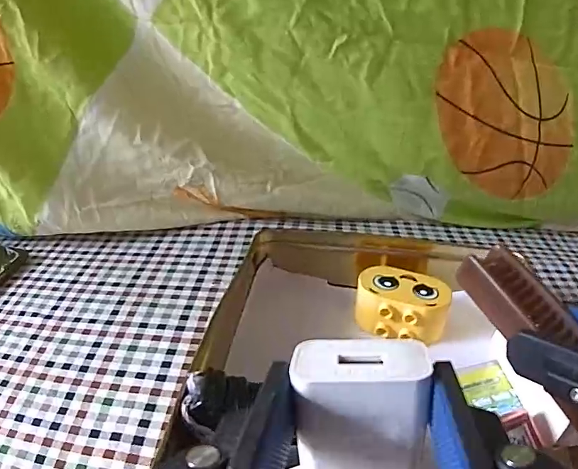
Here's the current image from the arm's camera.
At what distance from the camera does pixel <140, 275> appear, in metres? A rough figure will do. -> 0.35 metres
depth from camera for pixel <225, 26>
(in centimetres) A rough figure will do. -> 31 centimetres
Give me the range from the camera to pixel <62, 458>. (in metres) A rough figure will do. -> 0.19 metres
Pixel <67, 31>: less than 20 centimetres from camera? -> Nope
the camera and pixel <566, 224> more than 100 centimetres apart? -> Nope
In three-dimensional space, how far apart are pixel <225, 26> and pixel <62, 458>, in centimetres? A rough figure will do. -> 31 centimetres
